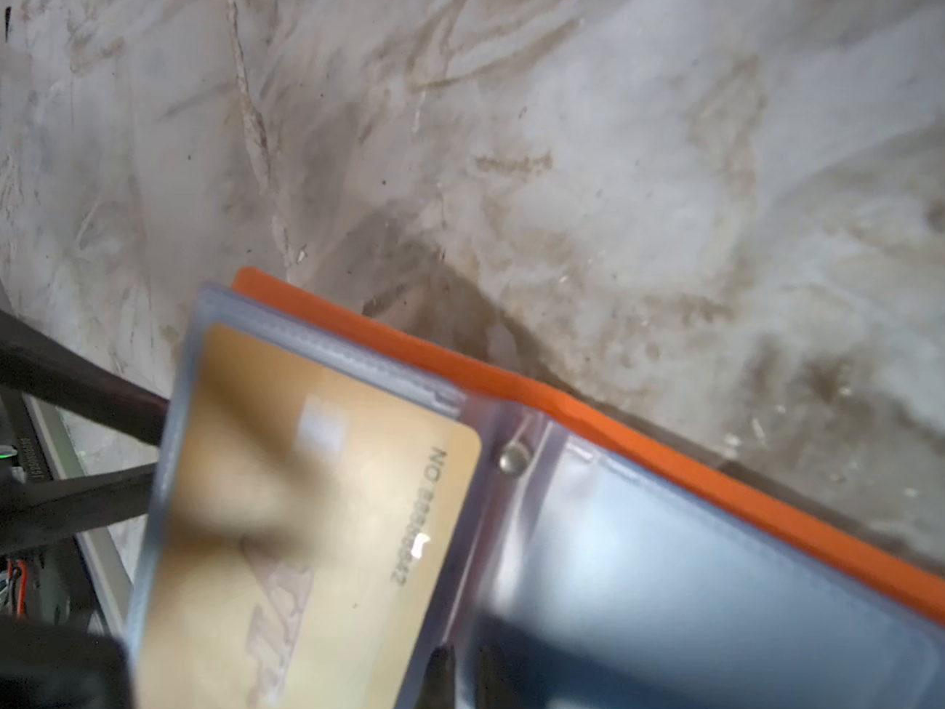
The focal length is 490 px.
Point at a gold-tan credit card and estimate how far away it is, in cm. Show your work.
Position in the image: (285, 614)
Endpoints: (163, 541), (419, 628)
Apparent size = √((419 - 163)² + (628 - 541)²) = 270 px
Physical size ≈ 5.3 cm
Depth = focal length · physical size / apparent size = 490 · 5.3 / 270 = 9.6 cm
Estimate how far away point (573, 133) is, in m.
0.09
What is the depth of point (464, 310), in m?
0.11
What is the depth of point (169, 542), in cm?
9.5
